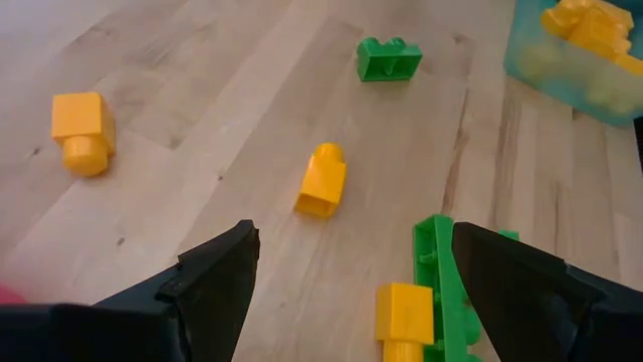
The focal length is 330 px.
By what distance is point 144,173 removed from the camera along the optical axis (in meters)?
0.262

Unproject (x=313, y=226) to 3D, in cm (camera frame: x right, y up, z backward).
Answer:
(-0.9, -3.6, -27.4)

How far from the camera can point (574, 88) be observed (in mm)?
413

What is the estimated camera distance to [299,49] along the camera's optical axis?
0.366 meters

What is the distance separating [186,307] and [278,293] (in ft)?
0.626

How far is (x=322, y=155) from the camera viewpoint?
271 mm

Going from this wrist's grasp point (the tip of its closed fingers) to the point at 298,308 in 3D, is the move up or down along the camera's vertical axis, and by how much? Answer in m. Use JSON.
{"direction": "down", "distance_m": 0.073}

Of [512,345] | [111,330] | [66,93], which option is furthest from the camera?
[66,93]

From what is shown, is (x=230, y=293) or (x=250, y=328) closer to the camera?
(x=230, y=293)

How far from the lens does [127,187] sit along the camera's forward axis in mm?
255

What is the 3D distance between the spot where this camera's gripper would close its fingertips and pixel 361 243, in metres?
0.172

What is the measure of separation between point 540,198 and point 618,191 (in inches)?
4.67

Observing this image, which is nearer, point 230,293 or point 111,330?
point 111,330

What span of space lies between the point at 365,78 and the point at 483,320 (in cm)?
31.3

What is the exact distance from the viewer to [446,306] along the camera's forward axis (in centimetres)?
23.1

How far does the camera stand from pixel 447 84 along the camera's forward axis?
1.295 ft

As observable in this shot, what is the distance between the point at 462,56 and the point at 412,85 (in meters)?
0.107

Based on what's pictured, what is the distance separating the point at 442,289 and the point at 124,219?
242 millimetres

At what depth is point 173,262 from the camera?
238 mm

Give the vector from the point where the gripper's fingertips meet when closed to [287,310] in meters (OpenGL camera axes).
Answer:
(-0.037, -0.074, -0.131)

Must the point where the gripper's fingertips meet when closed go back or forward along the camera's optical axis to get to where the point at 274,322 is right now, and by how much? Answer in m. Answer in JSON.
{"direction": "forward", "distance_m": 0.125}

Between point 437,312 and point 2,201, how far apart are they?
32.2cm

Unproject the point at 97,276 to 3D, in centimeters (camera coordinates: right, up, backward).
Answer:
(-15.7, -6.3, -22.3)

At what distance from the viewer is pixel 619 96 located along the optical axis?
39.4cm

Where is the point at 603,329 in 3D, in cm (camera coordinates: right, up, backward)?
(4.7, -2.4, -5.4)

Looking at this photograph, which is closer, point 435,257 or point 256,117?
point 435,257

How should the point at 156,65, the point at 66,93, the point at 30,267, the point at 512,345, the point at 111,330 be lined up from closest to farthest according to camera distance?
the point at 111,330 → the point at 512,345 → the point at 30,267 → the point at 66,93 → the point at 156,65
